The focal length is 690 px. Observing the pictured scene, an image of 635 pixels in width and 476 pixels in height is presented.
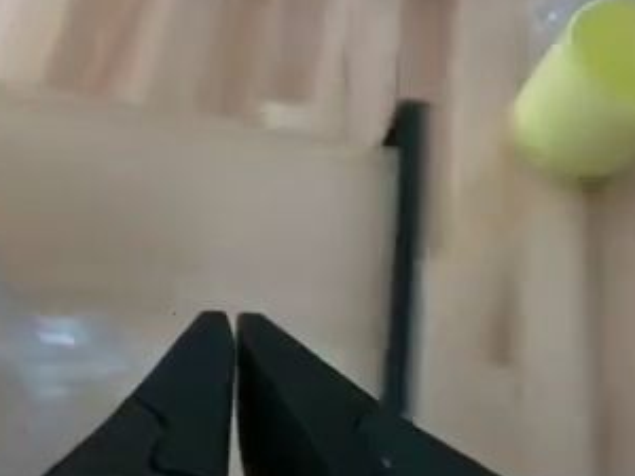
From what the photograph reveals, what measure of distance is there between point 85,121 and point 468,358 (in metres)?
0.27

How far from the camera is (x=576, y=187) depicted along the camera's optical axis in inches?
19.68

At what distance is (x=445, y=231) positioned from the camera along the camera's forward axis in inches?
18.57

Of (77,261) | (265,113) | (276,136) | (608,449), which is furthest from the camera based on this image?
(265,113)

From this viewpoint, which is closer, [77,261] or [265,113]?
[77,261]

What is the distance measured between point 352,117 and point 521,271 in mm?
151

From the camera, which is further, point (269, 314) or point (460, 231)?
point (460, 231)

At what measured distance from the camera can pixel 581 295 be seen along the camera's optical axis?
46.7cm

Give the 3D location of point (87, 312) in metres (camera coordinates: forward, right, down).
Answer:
(0.268, -0.093, 0.030)

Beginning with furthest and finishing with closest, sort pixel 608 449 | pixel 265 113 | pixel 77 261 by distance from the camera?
pixel 265 113 → pixel 608 449 → pixel 77 261

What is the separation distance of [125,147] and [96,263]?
5.8cm

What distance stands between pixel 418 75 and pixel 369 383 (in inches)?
12.11

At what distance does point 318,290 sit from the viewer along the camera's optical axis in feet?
0.95

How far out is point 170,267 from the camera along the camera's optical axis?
0.28m

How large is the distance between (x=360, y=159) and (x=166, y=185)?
0.09 m

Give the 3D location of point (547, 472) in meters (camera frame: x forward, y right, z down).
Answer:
(0.417, 0.125, 0.131)

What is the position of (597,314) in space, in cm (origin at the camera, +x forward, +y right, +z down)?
(46.3, 16.8, 4.7)

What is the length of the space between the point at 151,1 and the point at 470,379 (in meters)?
0.36

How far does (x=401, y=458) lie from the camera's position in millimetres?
65

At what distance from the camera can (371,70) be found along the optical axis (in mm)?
518

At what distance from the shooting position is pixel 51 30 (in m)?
0.50

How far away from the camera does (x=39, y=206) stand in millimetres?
283

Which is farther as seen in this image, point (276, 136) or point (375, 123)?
point (375, 123)
